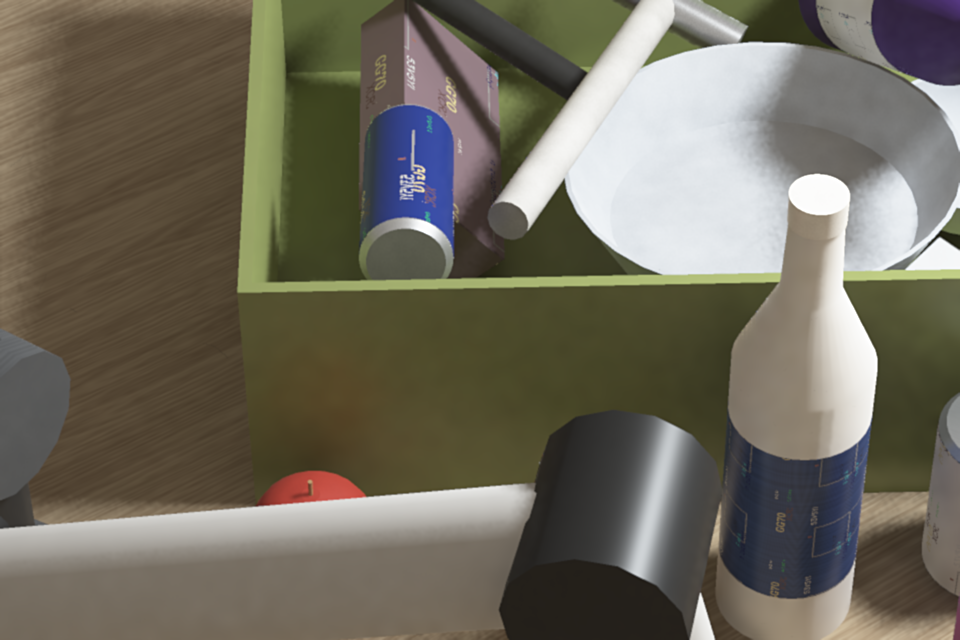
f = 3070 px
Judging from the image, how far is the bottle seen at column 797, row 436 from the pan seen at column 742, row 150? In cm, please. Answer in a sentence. The distance from the bottle seen at column 797, row 436 to the pan seen at column 742, row 150 is 36 cm.
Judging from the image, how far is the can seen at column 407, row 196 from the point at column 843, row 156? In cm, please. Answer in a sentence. The distance from the can seen at column 407, row 196 to the point at column 843, row 156 is 32 cm.
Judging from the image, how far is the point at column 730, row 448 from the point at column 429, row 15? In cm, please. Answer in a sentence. The distance from the point at column 730, row 448 to the point at column 429, row 15 is 47 cm.
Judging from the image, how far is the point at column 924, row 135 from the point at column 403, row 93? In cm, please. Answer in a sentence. The distance from the point at column 924, row 135 to the point at column 403, row 93 is 32 cm.
